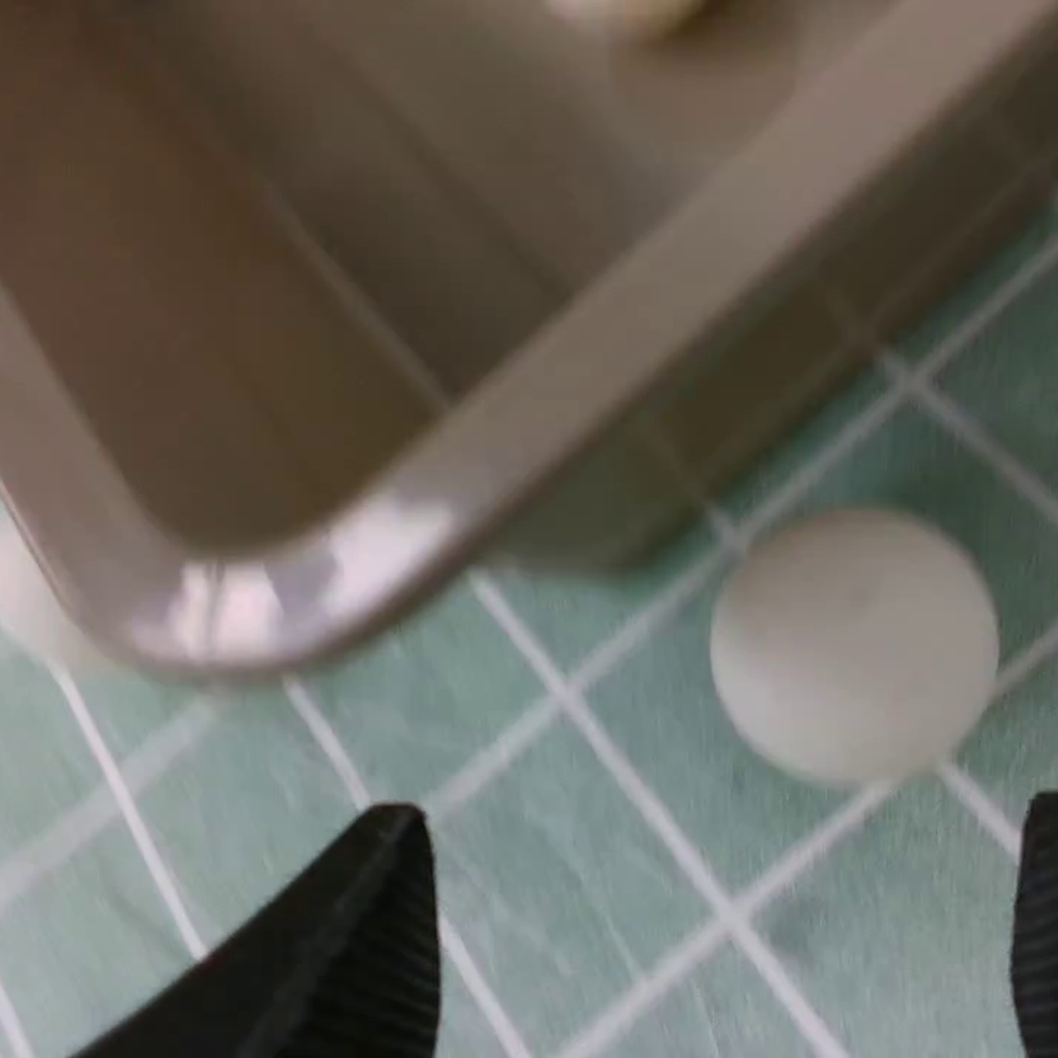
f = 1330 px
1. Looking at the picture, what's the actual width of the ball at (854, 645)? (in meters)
Somewhere near 0.041 meters.
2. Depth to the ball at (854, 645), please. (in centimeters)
18.7 centimeters or so.
